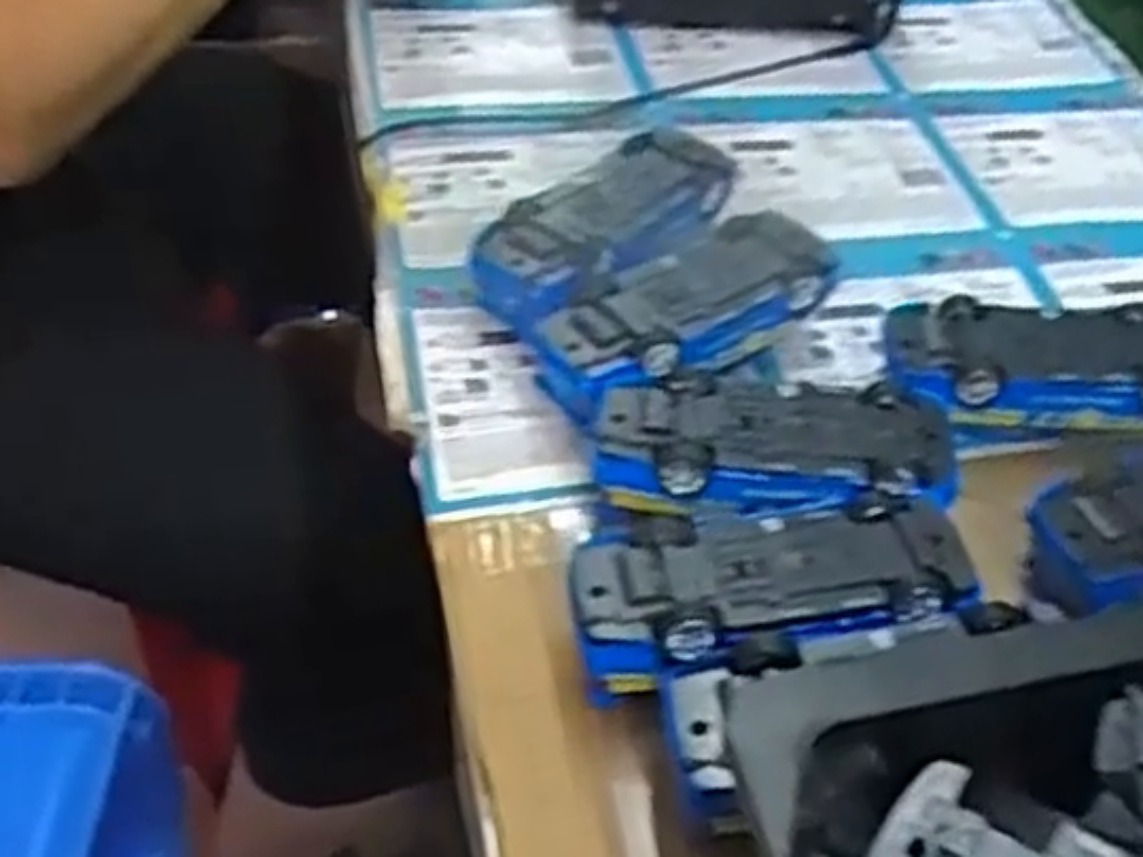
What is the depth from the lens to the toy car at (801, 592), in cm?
46.0
